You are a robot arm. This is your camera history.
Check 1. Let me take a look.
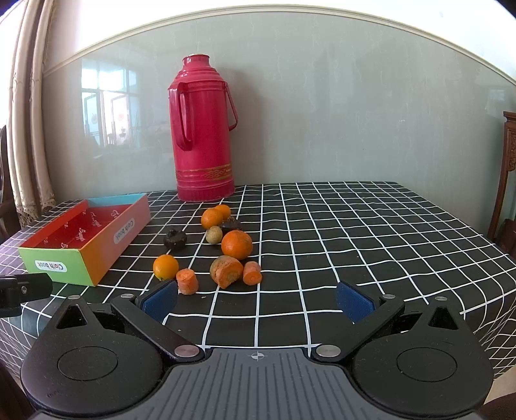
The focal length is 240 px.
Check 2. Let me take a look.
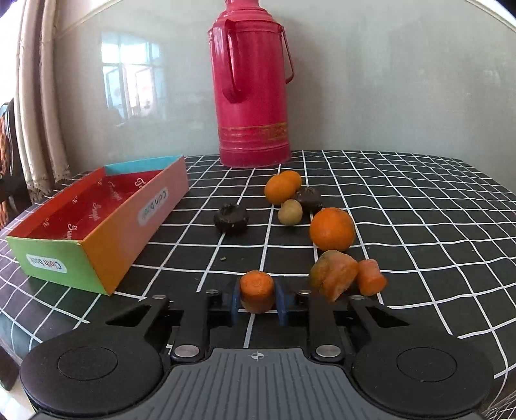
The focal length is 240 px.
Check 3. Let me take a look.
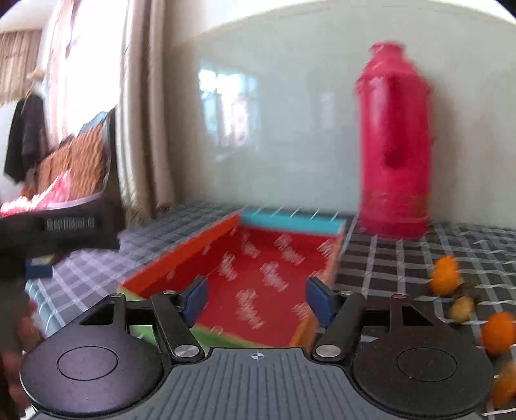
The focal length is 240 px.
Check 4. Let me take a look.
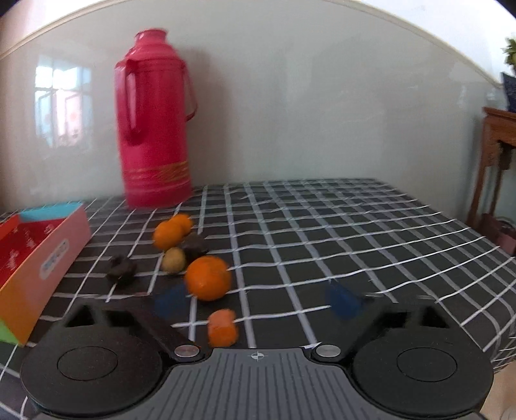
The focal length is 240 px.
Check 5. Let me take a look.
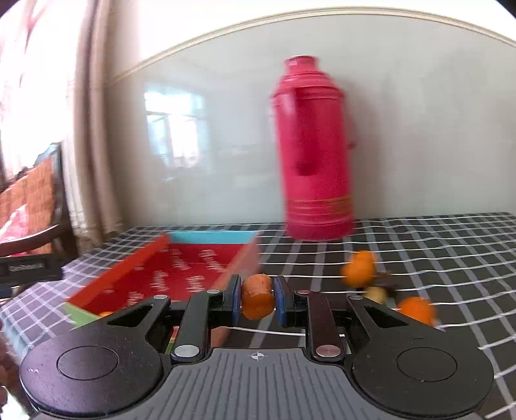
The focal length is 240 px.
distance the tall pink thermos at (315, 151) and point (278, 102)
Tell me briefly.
It's about 110 millimeters.
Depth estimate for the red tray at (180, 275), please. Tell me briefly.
About 363 millimeters from the camera.
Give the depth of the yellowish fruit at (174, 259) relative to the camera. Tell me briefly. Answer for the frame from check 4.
Somewhere near 236 millimeters.
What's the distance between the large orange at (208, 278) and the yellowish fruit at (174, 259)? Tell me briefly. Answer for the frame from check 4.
Roughly 61 millimeters.
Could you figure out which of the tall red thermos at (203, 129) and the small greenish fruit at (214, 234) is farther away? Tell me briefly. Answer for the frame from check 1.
The tall red thermos is farther.
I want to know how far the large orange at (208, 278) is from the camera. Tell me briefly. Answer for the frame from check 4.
Depth: 196 millimeters.
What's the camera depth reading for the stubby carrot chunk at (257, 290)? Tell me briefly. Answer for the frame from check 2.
About 119 millimeters.
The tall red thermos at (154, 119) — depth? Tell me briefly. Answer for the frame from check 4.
Close to 363 millimeters.
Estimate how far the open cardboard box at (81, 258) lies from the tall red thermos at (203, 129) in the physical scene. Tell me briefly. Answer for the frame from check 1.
Around 373 millimeters.
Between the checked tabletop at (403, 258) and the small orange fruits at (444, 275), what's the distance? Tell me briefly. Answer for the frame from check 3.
I get 102 millimeters.
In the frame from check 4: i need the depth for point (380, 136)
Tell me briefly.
Roughly 598 millimeters.
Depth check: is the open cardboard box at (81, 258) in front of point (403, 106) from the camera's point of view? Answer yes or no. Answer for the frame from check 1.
Yes.
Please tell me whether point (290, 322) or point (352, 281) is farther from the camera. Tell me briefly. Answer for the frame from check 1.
Point (352, 281), by depth.
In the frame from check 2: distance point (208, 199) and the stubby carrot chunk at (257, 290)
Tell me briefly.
Estimated: 233 millimeters.
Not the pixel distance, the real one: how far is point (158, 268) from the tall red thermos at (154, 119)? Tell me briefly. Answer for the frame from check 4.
Close to 263 millimeters.
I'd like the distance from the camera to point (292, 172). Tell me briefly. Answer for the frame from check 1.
674 millimeters, roughly.
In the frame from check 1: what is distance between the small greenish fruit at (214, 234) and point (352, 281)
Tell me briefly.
Looks like 204 millimeters.
